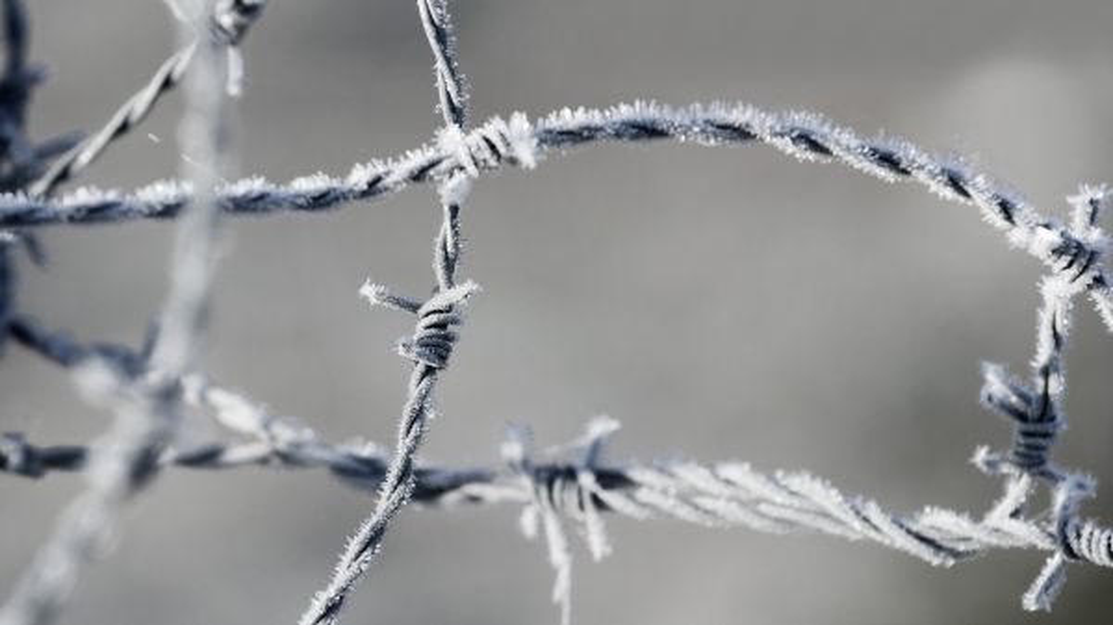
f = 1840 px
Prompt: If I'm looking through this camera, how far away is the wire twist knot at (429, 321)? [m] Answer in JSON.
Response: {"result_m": 0.443}

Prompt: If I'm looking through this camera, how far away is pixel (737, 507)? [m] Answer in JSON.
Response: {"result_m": 0.454}

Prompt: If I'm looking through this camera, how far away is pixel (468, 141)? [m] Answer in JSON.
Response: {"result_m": 0.439}

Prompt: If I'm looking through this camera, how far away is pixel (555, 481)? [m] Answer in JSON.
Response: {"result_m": 0.479}

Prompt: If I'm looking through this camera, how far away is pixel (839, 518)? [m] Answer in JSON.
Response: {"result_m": 0.452}

